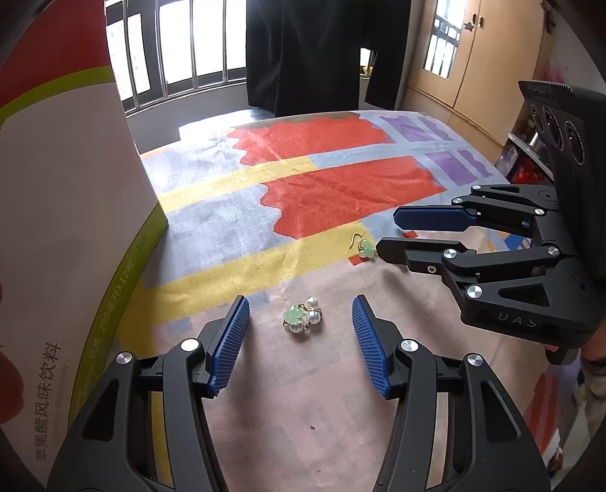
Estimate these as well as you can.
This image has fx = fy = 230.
The range from the camera to the spot at pixel (386, 285) is 14 cm.
Along the camera's viewing axis, the spot at pixel (316, 190) is 18 cm out.
distance from the spot at pixel (399, 122) to the spot at pixel (432, 201) is roughly 17 cm
Measured from the camera, the spot at pixel (285, 431) is 9 cm away.
The spot at pixel (345, 234) appears at a camera distance of 16 cm.
